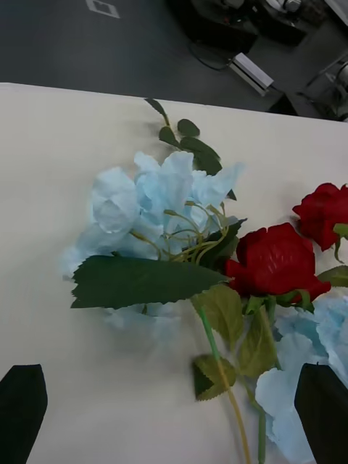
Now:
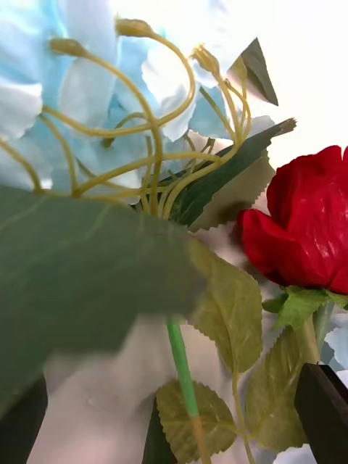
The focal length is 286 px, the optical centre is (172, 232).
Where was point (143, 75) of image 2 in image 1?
[190, 215]
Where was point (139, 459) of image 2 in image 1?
[190, 392]
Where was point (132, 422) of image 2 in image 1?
[183, 374]
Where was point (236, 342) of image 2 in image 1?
[230, 326]
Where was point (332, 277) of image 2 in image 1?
[268, 286]
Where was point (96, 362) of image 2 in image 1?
[162, 344]
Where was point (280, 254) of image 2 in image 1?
[245, 279]
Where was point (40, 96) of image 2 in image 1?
[160, 227]
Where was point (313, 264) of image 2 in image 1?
[260, 281]
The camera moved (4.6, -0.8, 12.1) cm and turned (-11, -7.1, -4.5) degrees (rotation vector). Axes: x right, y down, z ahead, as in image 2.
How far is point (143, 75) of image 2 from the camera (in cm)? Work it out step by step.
In image 1: (190, 215)
Lens distortion: small
With the camera's turn undone = (190, 215) rotated by (11, 7.1, 4.5) degrees = (231, 161)
Disparity in x = 231 − 143 = 88 px
Pixels from centre = 231 − 172 = 59 px
Depth = (focal length × move right − pixels from centre × move ahead) / disparity = (286 × 4.6 − 59 × 12.1) / 88 = (1315.6 − 713.9) / 88 = 601.7 / 88 = 6.8 cm
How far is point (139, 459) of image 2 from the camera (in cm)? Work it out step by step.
In image 1: (190, 392)
Lens distortion: too large to triangulate
Depth ≈ 11.1 cm
